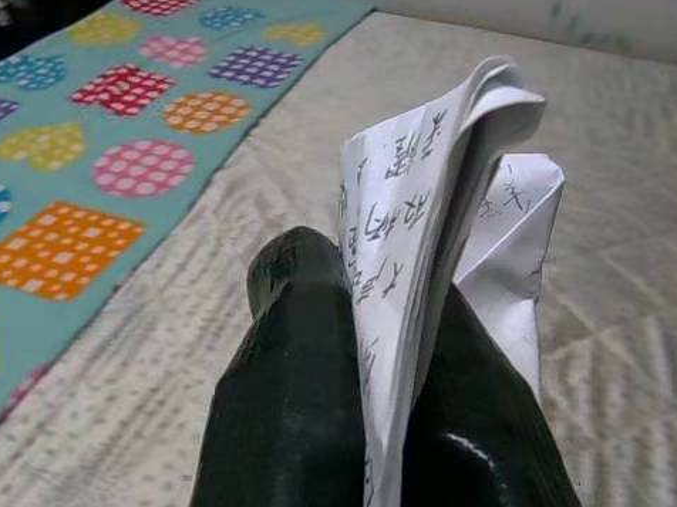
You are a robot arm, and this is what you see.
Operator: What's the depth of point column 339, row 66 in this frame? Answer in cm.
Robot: 99.9 cm or so.
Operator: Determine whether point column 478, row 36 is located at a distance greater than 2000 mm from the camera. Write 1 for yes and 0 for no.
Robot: 0
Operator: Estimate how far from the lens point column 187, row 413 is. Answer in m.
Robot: The camera is 0.473 m from point column 187, row 413.
